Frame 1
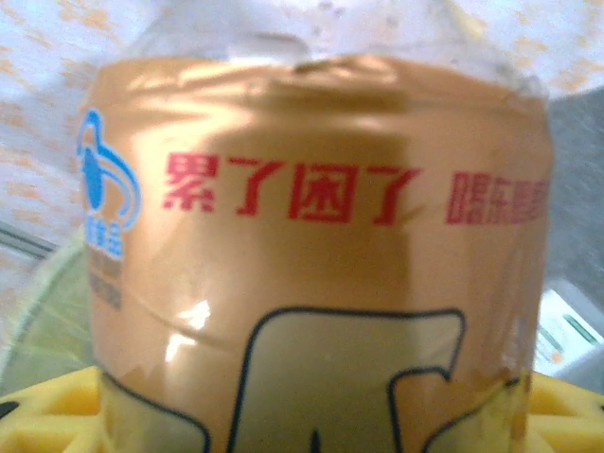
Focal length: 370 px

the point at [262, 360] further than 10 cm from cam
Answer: Nope.
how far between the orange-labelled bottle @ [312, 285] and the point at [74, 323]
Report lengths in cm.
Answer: About 34.3 cm.
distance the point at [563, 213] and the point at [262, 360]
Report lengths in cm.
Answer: About 50.2 cm.
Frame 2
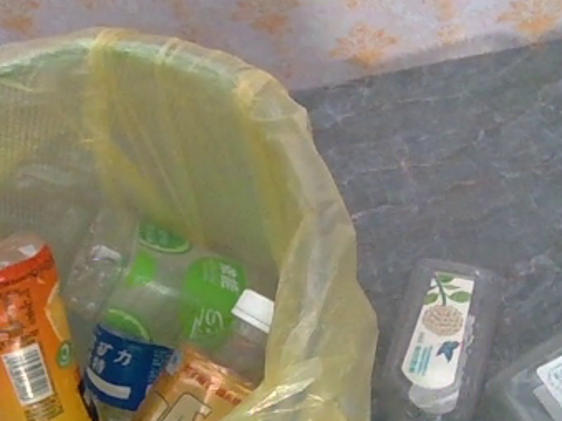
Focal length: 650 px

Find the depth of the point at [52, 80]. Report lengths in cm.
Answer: About 30.9 cm.
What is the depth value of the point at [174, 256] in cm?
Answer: About 37.6 cm.
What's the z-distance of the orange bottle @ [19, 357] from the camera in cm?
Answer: About 32.9 cm.
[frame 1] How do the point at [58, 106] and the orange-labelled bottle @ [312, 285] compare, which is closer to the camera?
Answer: The orange-labelled bottle @ [312, 285].
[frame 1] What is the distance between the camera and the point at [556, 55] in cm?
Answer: About 44.6 cm.
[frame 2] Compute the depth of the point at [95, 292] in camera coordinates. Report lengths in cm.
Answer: About 36.4 cm.
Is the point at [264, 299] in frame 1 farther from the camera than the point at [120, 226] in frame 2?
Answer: Nope.
